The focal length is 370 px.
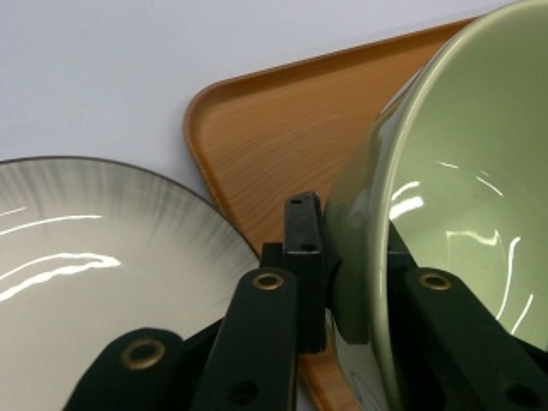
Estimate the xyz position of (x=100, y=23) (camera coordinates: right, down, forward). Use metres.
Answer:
(-0.102, -0.108, 0.224)

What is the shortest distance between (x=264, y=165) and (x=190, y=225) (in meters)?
0.061

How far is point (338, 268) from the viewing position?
0.286 feet

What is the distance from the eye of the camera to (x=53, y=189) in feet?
0.550

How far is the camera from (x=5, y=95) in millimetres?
196

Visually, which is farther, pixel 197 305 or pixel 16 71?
pixel 16 71

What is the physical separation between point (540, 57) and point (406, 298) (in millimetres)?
94

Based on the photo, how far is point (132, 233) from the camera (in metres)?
0.178

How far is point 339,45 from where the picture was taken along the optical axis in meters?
0.267

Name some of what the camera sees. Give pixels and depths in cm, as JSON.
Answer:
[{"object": "white plate", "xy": [59, 257], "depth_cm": 17.1}]

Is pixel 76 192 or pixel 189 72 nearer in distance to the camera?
pixel 76 192

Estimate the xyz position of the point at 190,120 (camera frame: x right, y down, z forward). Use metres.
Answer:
(-0.045, -0.046, 0.205)

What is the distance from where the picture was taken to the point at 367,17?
0.932 feet

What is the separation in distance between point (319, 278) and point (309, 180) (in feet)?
0.467

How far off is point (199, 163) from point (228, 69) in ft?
0.248

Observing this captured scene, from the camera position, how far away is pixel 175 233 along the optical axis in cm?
17.9

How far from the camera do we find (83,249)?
0.571 ft

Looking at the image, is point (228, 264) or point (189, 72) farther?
point (189, 72)
